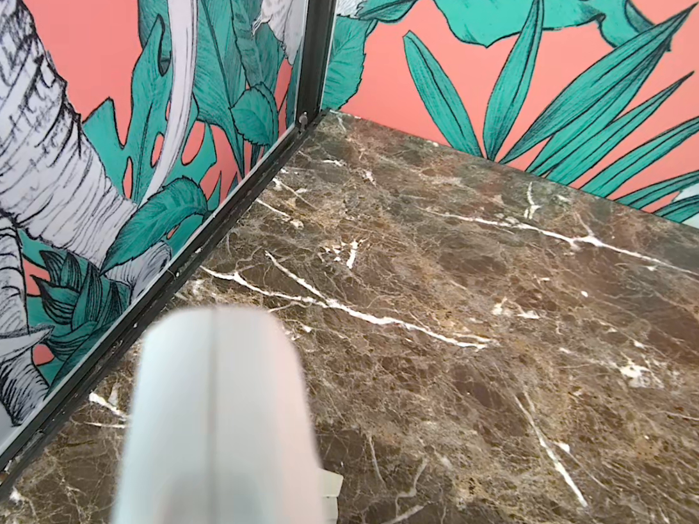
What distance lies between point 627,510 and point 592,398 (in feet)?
0.281

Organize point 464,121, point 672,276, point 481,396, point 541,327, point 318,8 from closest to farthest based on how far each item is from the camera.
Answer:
point 481,396 < point 541,327 < point 672,276 < point 318,8 < point 464,121

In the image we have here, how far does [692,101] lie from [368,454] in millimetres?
514

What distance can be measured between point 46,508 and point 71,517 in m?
0.020

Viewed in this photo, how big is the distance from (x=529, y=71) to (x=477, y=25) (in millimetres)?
82

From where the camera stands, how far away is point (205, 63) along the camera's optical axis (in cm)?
41.2

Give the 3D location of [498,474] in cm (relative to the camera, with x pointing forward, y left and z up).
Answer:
(36.1, -10.8, -15.4)

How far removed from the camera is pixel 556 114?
628 millimetres

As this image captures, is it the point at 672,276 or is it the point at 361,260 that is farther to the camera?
the point at 672,276

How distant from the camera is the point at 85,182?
0.998ft

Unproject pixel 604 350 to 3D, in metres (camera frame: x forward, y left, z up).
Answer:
(0.467, -0.225, -0.079)

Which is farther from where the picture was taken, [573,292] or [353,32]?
[353,32]

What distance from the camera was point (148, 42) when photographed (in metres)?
0.325

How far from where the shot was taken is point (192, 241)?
1.663 ft

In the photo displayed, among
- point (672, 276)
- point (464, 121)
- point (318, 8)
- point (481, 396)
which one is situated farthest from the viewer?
point (464, 121)

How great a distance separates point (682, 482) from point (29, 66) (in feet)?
1.773

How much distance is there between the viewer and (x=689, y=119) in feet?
1.957

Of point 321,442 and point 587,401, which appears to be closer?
point 321,442

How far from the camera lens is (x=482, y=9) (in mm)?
583

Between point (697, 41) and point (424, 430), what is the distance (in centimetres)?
47.2

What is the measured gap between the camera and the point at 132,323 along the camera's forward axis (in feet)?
1.364

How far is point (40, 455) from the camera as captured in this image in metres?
0.276

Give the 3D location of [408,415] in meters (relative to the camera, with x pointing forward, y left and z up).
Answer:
(0.375, -0.044, -0.120)
